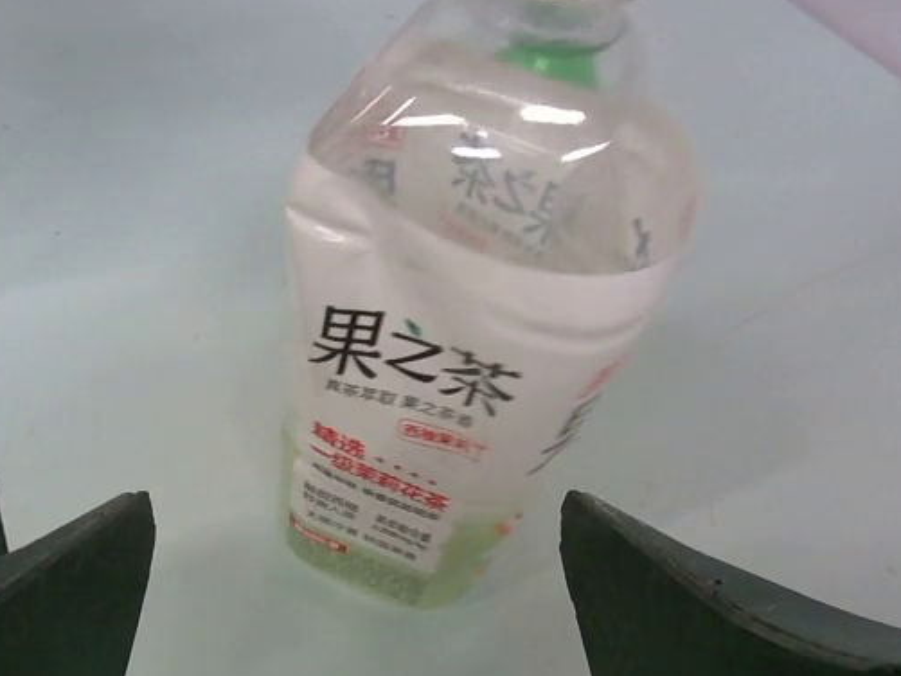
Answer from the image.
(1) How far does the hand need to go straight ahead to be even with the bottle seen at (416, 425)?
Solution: 31 millimetres
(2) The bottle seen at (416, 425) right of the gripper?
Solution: yes
